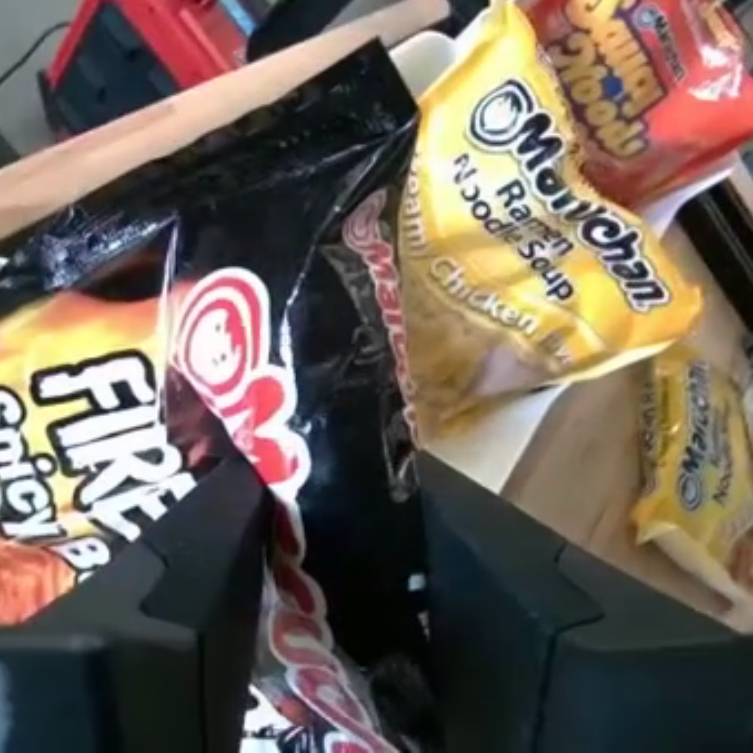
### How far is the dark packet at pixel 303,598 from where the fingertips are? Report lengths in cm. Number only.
2.0

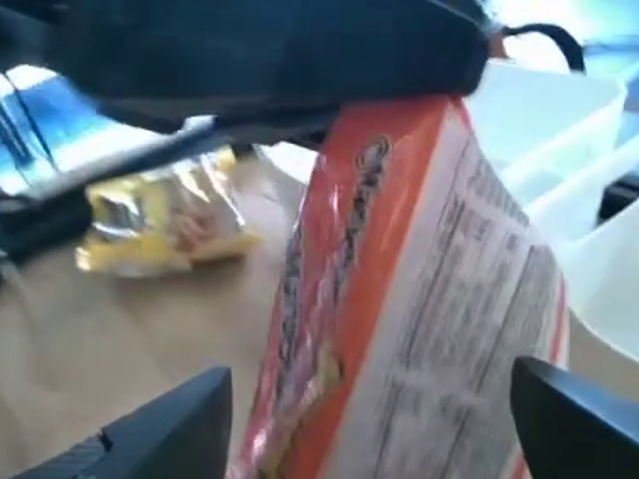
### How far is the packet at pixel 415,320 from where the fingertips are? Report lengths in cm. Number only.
1.5

